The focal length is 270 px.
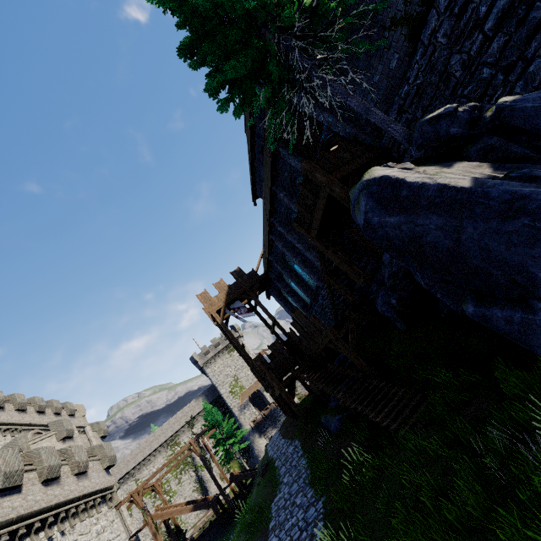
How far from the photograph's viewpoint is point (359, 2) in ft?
27.6

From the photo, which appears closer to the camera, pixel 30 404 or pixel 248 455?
pixel 30 404

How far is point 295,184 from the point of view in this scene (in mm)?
16250

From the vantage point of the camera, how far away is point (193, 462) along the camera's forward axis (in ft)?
160

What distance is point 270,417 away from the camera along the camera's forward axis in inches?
2004

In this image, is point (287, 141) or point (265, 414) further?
point (265, 414)

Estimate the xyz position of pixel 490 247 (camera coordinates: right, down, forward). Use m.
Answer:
(3.52, -0.37, 4.32)

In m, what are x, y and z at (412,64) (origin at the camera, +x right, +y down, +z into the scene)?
(4.31, -6.26, 8.23)

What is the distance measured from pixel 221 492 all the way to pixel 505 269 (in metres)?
30.4

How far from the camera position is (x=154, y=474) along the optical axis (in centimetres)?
2569

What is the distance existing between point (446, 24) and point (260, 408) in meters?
63.2

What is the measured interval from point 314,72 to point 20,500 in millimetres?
22226

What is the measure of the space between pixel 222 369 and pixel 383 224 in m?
54.6

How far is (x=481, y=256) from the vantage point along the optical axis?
4.56 m

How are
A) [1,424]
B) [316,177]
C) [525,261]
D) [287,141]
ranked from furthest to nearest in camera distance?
1. [1,424]
2. [287,141]
3. [316,177]
4. [525,261]

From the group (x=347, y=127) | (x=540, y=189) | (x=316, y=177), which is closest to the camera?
(x=540, y=189)

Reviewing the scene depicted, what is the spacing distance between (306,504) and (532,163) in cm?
1296

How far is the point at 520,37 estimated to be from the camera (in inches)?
227

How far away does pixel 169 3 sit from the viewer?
26.6ft

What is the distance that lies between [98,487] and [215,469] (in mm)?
36111

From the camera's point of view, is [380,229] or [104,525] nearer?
[380,229]

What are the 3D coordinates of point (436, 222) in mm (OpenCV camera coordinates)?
(2895, -832, 4715)

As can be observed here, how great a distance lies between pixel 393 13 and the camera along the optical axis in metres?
7.91
